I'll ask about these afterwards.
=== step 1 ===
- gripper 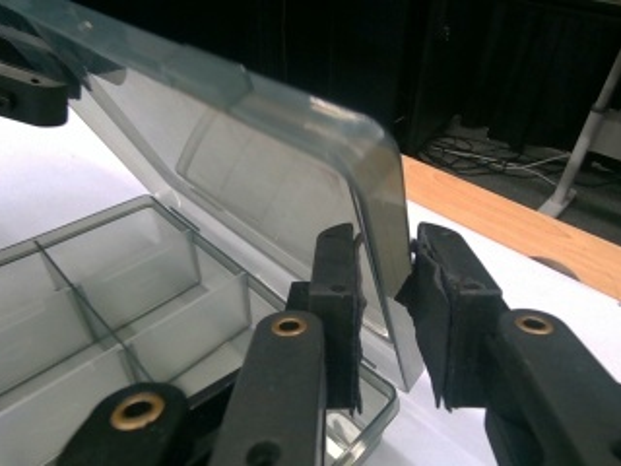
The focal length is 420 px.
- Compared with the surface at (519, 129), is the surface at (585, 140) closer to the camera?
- Yes
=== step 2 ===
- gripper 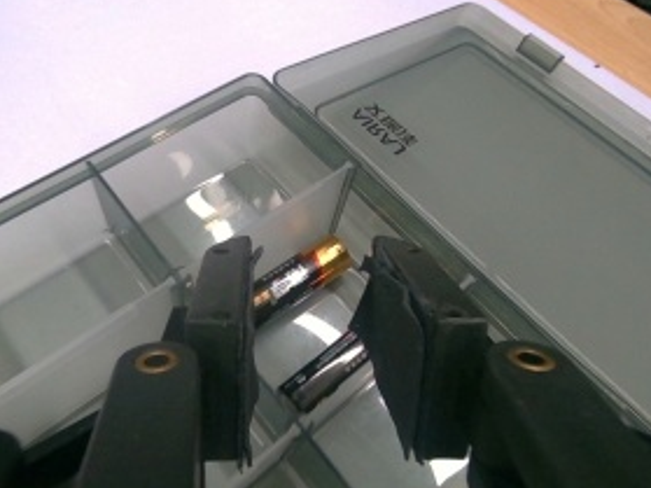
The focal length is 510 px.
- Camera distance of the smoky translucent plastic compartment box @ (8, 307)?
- Approximately 16 cm
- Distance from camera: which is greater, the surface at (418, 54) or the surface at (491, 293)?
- The surface at (418, 54)
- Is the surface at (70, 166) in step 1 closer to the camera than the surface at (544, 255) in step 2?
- No
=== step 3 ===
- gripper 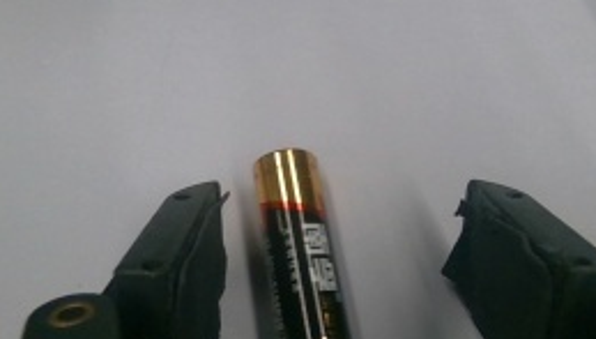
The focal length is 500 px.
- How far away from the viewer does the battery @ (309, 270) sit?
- Approximately 9 cm
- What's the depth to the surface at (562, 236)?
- Approximately 7 cm
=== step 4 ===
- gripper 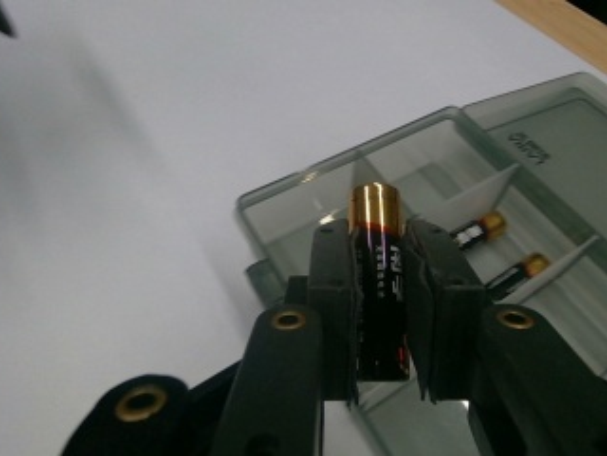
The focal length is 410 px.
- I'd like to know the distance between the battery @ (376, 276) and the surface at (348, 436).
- Approximately 11 cm
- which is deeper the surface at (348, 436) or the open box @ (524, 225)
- The open box @ (524, 225)
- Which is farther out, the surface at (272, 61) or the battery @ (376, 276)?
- The surface at (272, 61)
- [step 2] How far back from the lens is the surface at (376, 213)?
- Approximately 16 cm
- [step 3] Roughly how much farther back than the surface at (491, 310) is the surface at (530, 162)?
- Approximately 4 cm
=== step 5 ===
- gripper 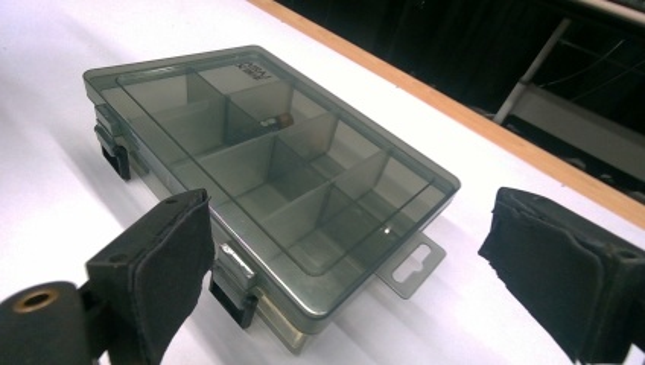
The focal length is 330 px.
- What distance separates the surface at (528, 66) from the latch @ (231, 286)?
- Approximately 206 cm
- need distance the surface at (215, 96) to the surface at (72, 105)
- Approximately 11 cm
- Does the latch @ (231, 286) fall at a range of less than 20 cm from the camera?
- Yes
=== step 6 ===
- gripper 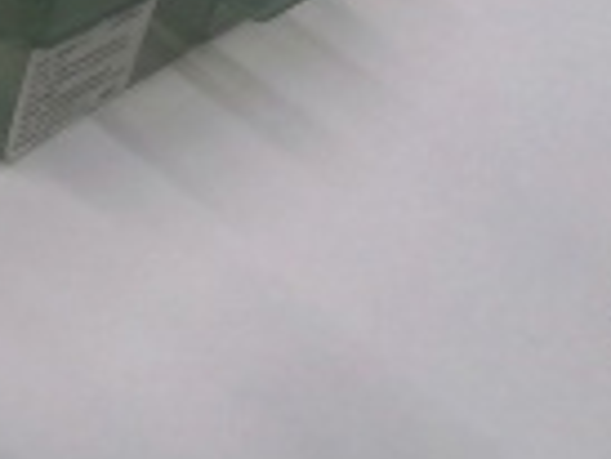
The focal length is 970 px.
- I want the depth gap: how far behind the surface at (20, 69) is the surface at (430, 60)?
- Approximately 10 cm
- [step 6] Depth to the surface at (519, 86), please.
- Approximately 26 cm
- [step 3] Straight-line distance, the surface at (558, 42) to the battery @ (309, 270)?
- Approximately 10 cm
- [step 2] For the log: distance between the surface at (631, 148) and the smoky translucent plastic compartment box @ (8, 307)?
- Approximately 26 cm
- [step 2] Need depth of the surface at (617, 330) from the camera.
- Approximately 19 cm
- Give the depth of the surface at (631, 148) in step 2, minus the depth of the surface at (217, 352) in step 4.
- 4 cm
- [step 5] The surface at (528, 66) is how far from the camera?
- Approximately 174 cm
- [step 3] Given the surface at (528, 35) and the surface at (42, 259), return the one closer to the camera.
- The surface at (42, 259)
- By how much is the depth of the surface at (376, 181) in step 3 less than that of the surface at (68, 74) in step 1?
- 9 cm
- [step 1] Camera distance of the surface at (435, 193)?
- Approximately 39 cm
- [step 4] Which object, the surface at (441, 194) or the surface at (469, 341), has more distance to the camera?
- The surface at (441, 194)
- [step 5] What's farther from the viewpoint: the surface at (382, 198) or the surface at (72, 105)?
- The surface at (72, 105)
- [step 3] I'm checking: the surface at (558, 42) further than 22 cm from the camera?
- No
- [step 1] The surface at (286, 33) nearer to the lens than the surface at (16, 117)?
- No
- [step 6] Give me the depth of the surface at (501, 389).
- Approximately 19 cm
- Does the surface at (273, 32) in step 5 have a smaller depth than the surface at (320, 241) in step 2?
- No
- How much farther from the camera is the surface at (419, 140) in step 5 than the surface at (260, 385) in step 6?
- 14 cm
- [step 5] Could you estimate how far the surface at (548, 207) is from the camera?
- Approximately 8 cm
